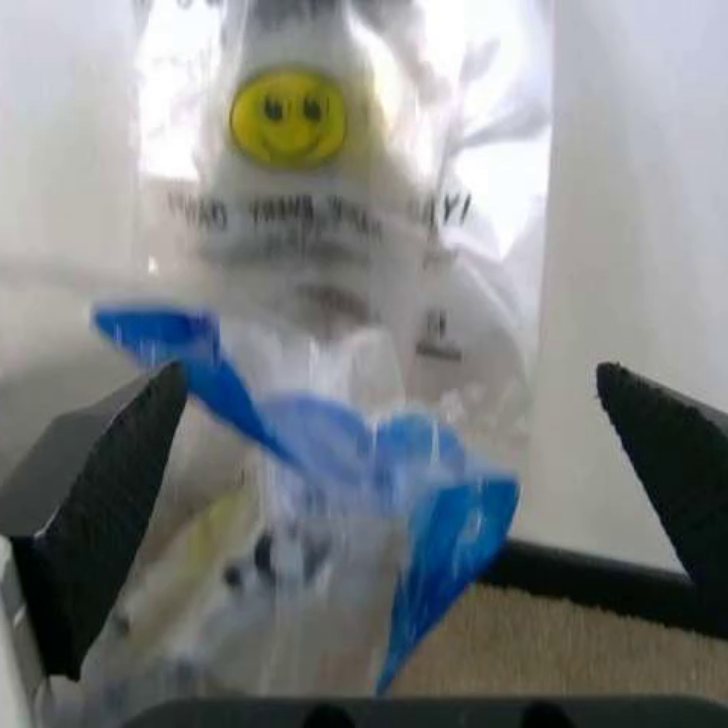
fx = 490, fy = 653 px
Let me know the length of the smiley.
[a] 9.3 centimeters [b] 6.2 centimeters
[a]
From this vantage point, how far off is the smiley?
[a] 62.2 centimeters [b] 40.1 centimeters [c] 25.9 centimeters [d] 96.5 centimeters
[b]
